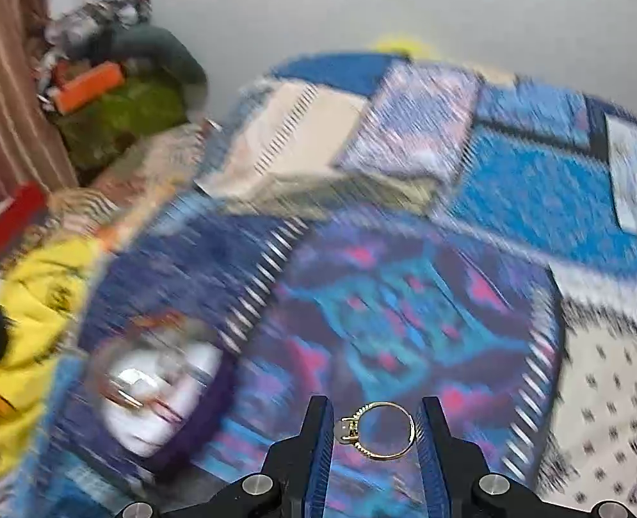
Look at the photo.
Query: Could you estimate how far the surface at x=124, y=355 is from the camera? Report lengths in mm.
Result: Close to 250 millimeters.
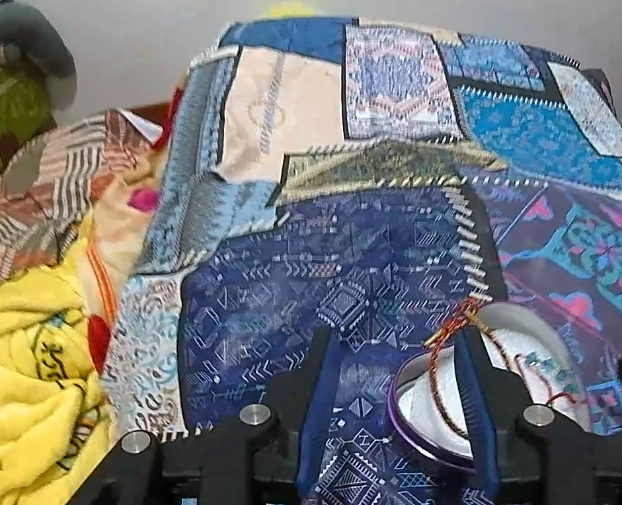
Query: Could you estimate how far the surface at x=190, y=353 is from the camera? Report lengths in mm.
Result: Close to 241 millimeters.
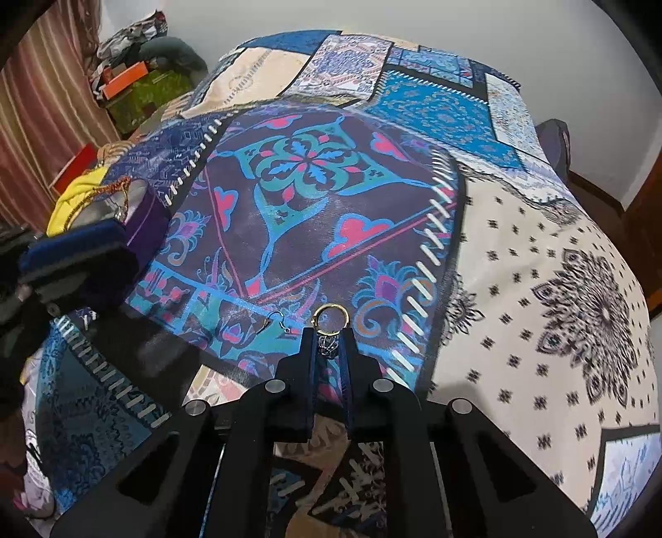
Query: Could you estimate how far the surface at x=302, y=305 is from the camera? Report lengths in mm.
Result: Close to 136 millimeters.
